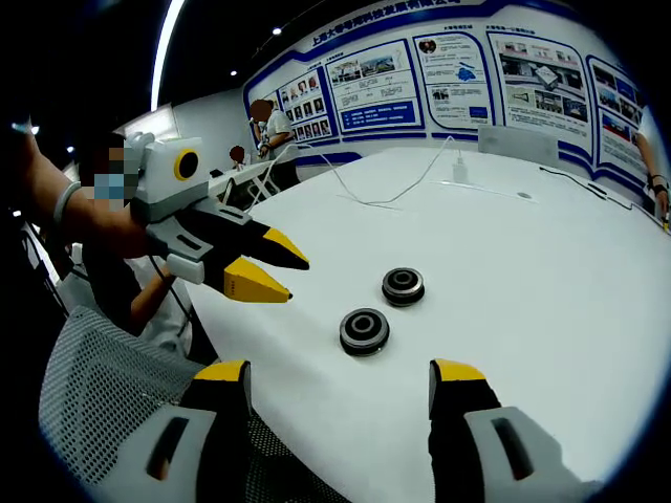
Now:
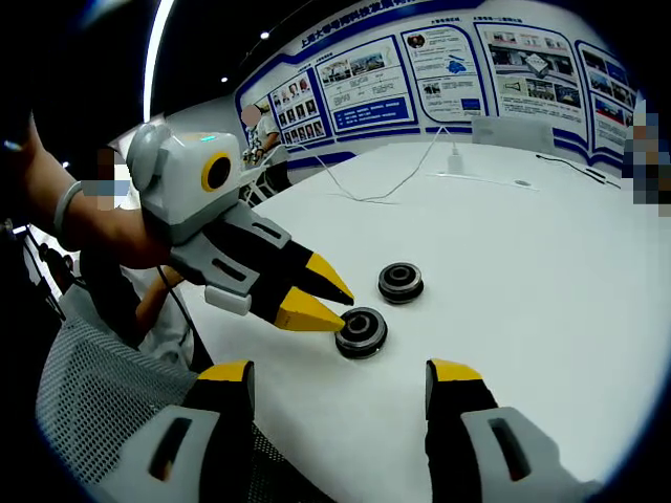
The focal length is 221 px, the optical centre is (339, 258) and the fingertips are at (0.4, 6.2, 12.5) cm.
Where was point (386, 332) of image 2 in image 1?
[388, 333]
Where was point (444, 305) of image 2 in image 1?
[444, 308]
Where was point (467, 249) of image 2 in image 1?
[467, 258]
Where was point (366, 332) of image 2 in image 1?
[370, 332]
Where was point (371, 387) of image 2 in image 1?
[373, 385]
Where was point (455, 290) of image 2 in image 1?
[455, 296]
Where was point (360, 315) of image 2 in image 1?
[364, 316]
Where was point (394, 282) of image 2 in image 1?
[397, 286]
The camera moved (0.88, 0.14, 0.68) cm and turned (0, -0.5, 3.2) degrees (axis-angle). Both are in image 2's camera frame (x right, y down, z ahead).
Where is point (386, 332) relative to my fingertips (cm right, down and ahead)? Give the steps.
In image 1: (388, 333)
Lens distortion: small
Without the rotation = (388, 333) rotated by (0, 0.5, -3.2) degrees = (394, 330)
Parallax in x = 394 - 386 = 8 px, too small to triangulate
Depth ~ 17.0 cm
Right of the camera ~ 3.8 cm
Down from the camera ~ 6.0 cm
Offset = (right, down, depth) - fingertips = (3.8, 6.0, 17.0) - (0.4, 6.2, 12.5) = (3.4, -0.2, 4.5) cm
If I closed now, would that point be between the fingertips? no
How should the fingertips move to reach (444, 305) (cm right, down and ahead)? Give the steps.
In image 1: (444, 308)
Lens distortion: small
Without the rotation = (444, 308) rotated by (0, 0.5, -3.2) degrees = (449, 302)
Parallax in x = 449 - 444 = 5 px, too small to triangulate
Depth ~ 18.5 cm
Right of the camera ~ 9.6 cm
Down from the camera ~ 4.3 cm
Offset = (right, down, depth) - fingertips = (9.6, 4.3, 18.5) - (0.4, 6.2, 12.5) = (9.2, -1.9, 6.0) cm
If I closed now, would that point be between the fingertips? no
